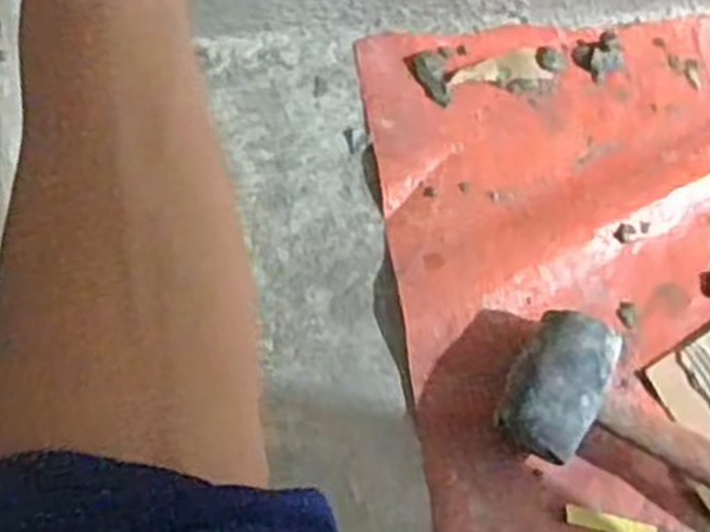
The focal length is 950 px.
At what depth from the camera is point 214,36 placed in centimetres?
73.3

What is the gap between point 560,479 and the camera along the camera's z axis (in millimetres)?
667

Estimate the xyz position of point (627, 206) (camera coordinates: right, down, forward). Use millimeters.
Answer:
(205, -45, 722)

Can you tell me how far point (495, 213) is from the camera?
717mm

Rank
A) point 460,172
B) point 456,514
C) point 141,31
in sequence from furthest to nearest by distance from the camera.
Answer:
point 460,172, point 456,514, point 141,31

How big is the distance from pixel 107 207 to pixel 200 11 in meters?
0.460

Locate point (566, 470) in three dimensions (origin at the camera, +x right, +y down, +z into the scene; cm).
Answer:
(14.8, 14.4, 66.8)

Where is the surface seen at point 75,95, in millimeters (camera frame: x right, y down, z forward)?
(-86, -53, 290)

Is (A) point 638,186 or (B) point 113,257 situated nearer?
(B) point 113,257

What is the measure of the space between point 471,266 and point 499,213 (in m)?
0.048

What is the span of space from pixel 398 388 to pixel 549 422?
0.113 meters

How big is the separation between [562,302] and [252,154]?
256 millimetres

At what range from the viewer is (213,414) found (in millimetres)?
267

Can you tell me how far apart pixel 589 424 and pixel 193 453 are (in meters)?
0.424

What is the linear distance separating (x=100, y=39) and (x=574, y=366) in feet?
1.394

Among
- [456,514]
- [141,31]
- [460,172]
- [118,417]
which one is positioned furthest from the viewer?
[460,172]

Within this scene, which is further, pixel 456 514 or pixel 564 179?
pixel 564 179

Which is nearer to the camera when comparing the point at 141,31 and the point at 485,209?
the point at 141,31

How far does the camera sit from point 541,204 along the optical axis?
0.720 metres

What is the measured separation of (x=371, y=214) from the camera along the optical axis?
0.712 metres

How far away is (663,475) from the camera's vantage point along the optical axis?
66.9 cm

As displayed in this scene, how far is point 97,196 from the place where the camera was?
27.5 centimetres

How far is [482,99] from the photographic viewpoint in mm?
740
